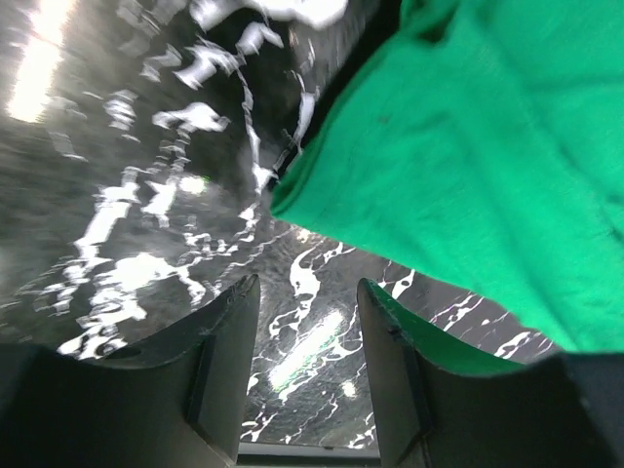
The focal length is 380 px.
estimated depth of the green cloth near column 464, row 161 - 18cm.
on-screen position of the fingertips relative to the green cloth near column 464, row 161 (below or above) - Below.
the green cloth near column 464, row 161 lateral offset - Right: 7cm.
